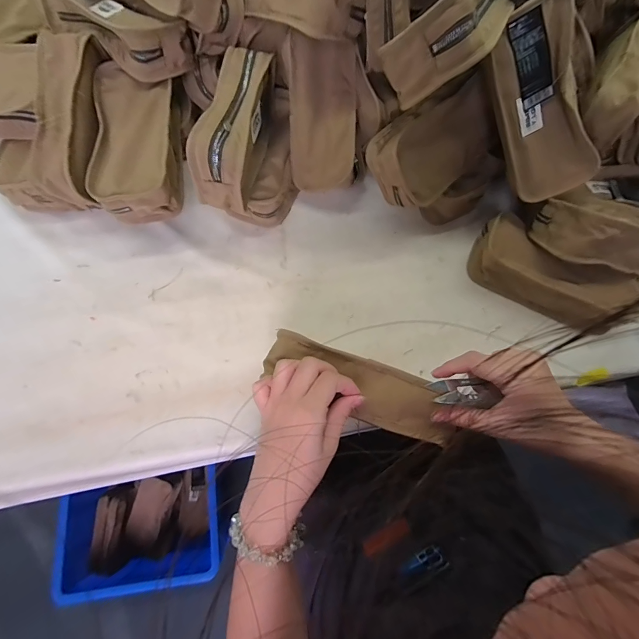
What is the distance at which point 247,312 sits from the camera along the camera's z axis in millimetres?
434

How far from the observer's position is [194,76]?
458 mm

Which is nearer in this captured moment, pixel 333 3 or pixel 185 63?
pixel 333 3

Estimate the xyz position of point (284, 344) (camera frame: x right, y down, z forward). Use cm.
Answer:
(-3.4, 2.4, 33.7)

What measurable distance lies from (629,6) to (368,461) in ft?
2.548

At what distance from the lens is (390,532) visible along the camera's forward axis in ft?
1.703

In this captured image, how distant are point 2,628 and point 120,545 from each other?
64.2 centimetres

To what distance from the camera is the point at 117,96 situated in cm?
41.9

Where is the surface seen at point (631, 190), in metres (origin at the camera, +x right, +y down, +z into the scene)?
(0.409, -0.169, 0.463)

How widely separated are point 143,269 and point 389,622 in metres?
0.550

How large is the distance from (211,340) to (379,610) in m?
0.412

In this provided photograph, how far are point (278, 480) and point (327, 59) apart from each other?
1.557 feet

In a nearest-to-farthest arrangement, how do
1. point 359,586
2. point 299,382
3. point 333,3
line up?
point 299,382 → point 333,3 → point 359,586

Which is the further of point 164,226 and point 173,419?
point 164,226

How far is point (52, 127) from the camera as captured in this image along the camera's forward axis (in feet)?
1.288

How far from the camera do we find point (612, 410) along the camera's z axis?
81.0cm

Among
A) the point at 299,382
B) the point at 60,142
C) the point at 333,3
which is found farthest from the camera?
the point at 60,142

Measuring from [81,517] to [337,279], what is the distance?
90.9 centimetres

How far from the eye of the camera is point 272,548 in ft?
0.902

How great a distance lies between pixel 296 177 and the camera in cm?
46.2

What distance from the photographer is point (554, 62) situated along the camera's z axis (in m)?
0.361

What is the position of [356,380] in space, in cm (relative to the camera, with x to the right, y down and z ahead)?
(3.5, 5.7, 33.2)

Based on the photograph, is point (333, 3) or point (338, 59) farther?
point (338, 59)
